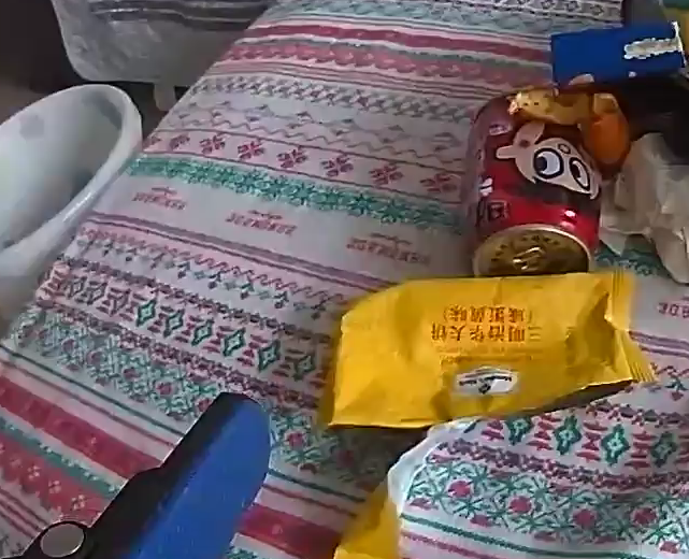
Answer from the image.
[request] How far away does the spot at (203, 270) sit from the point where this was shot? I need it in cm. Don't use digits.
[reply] Thirty-two centimetres.
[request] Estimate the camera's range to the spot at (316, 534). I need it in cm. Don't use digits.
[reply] Twenty-two centimetres.
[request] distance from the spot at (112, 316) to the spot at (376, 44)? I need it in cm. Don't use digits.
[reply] Twenty-four centimetres.
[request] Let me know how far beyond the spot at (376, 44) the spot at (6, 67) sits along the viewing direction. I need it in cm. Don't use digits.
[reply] Eighty-six centimetres.
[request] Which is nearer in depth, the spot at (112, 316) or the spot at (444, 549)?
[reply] The spot at (444, 549).
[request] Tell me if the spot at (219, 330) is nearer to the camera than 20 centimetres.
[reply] No.
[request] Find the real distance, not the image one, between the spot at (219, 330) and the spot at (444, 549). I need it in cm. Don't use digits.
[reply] Fourteen centimetres.
